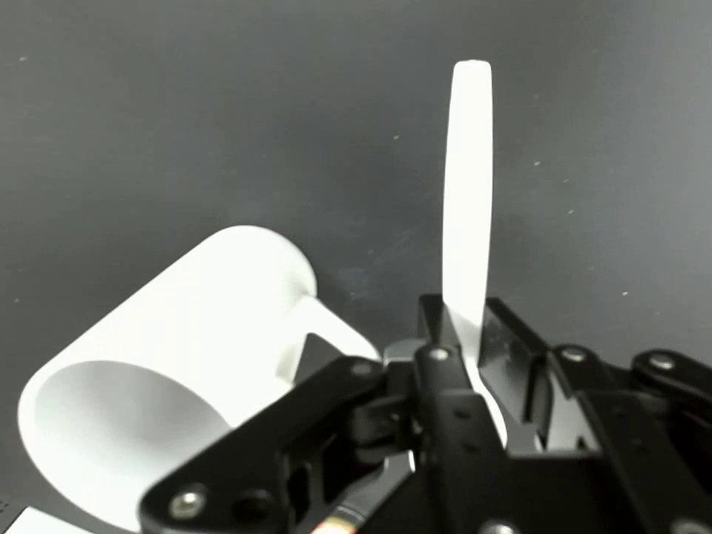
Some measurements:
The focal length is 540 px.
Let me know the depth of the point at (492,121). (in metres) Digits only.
0.247
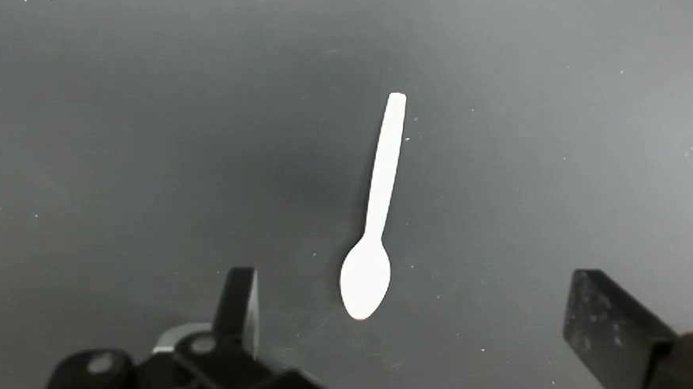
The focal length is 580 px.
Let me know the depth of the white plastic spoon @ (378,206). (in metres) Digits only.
0.374
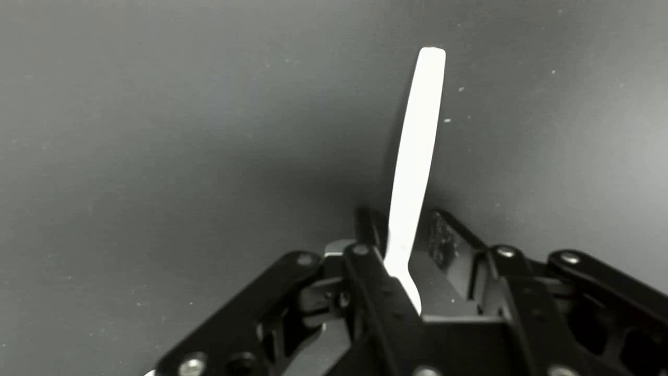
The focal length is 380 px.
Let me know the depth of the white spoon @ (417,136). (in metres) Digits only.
0.158
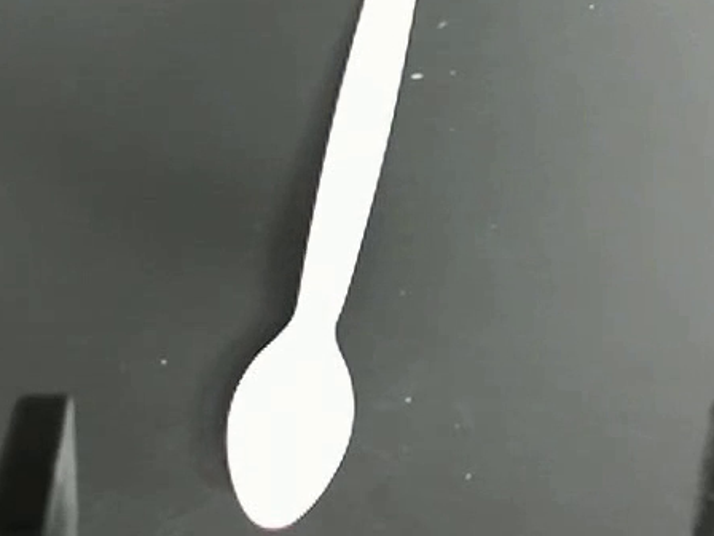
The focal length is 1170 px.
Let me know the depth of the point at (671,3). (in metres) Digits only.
0.292
